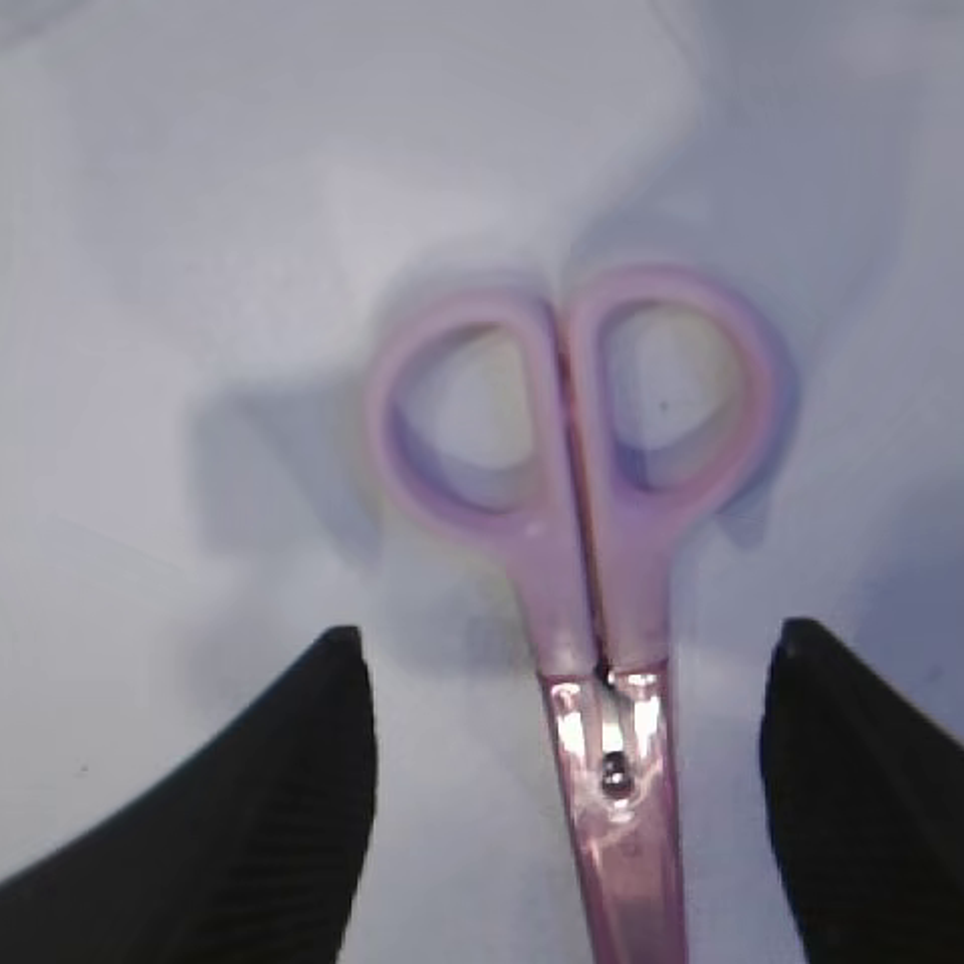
Query: Compute the up-down displacement of the pink scissors from the gripper's pointing axis in the tool frame.
Result: Up by 0.4cm.
Query: What distance along the pointing axis separates the jaws from the pink scissors?
Result: 1.8cm.
